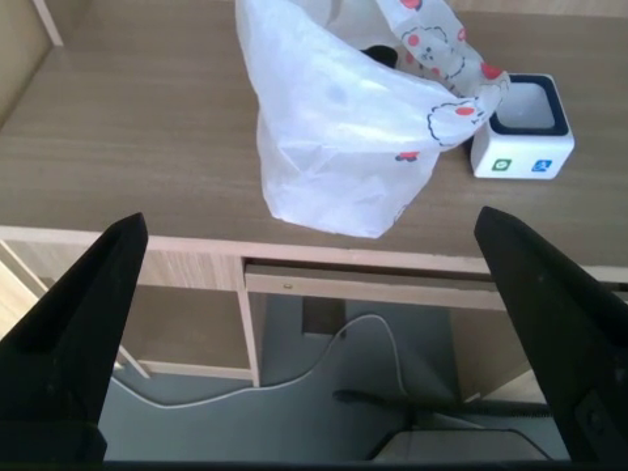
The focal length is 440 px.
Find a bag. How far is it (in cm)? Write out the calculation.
Pixel: (361, 119)
Edges: (259, 119), (488, 119)
Size in pixels = 488 − 259 = 229 px
Actual size ≈ 19.4 cm
Depth = focal length × actual size / size in pixels = 440 × 19.4 / 229 = 37.3 cm
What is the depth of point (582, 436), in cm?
8.4
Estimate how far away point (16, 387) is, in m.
0.074
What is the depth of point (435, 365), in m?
1.093
